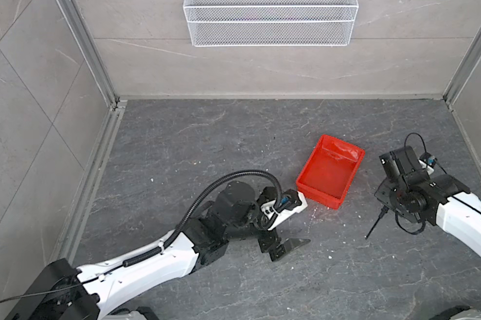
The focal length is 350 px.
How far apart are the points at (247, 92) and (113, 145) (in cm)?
47.7
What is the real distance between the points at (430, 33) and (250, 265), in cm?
85.3
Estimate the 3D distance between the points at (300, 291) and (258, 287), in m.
0.099
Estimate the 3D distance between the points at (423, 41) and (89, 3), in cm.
99.8
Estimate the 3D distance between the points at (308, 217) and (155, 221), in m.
0.408
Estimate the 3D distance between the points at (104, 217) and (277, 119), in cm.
59.0
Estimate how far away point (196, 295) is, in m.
0.824
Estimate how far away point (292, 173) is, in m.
1.036
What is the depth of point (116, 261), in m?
0.493
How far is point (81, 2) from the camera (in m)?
1.001
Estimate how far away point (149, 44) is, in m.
1.107
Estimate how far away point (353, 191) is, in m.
1.003
